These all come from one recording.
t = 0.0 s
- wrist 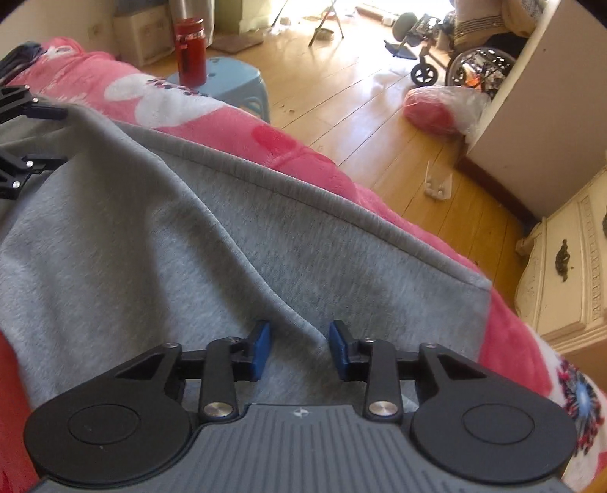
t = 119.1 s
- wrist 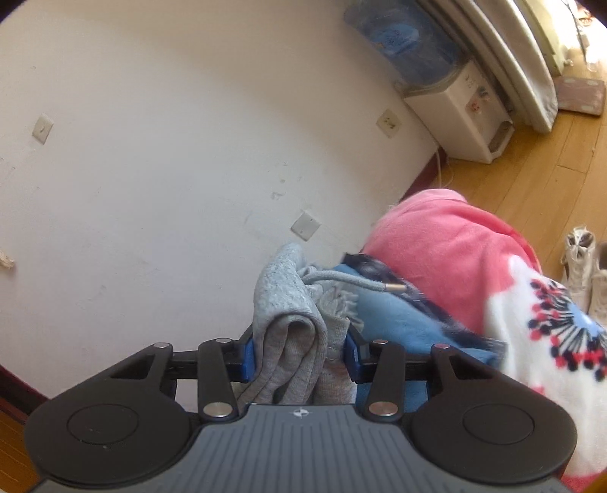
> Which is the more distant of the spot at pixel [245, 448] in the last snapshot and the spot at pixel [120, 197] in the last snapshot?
spot at pixel [120, 197] in the last snapshot
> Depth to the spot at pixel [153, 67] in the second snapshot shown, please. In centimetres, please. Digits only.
66.9
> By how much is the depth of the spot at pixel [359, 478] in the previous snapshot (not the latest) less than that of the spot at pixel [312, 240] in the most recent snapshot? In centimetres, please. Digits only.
105.9
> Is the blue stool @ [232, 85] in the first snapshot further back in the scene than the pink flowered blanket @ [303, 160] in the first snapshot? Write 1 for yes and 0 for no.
1
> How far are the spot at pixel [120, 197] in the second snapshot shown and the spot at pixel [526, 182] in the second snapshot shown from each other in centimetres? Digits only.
139.7
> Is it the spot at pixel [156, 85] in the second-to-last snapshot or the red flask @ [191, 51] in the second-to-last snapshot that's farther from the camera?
red flask @ [191, 51] in the second-to-last snapshot
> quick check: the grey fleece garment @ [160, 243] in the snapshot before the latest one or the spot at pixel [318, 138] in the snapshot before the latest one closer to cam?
grey fleece garment @ [160, 243] in the snapshot before the latest one
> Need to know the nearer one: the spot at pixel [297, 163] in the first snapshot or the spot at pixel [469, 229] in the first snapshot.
spot at pixel [297, 163] in the first snapshot
